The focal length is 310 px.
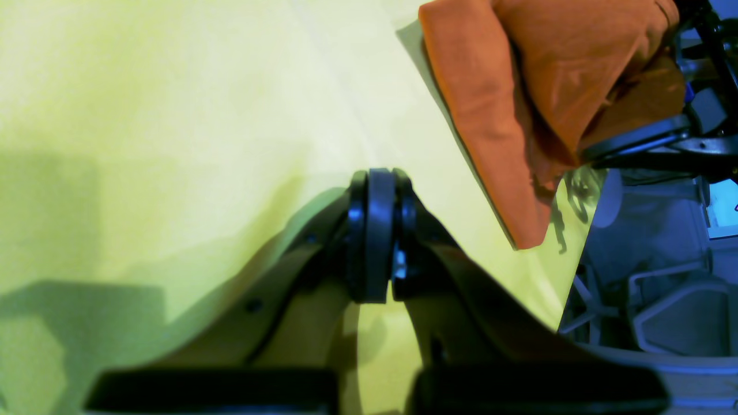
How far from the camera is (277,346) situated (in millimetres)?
58

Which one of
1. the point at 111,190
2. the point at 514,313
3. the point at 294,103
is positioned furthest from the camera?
the point at 294,103

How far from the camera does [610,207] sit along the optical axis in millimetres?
1431

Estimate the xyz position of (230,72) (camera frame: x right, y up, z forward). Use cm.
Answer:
(-5.1, 4.9, 11.1)

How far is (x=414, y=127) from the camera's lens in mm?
169

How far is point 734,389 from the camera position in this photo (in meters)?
0.220

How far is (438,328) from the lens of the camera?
80 mm

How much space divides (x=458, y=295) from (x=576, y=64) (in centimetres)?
19.8

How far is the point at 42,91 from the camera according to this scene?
0.081 meters

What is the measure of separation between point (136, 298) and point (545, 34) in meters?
0.245

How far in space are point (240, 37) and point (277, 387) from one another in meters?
0.121

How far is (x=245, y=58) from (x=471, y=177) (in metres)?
0.140

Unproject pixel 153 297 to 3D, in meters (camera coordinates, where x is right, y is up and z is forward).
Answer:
(-0.065, -0.025, 0.091)

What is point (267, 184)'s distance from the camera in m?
0.114

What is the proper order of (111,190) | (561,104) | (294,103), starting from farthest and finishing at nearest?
(561,104) → (294,103) → (111,190)

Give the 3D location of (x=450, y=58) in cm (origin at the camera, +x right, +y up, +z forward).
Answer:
(4.3, 8.7, 17.9)

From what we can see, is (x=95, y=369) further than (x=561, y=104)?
No

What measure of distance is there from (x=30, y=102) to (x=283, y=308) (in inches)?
3.40

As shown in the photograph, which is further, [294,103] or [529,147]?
[529,147]

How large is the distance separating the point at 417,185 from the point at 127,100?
0.122 meters

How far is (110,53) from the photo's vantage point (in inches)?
3.56

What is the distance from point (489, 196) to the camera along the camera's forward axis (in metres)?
0.207
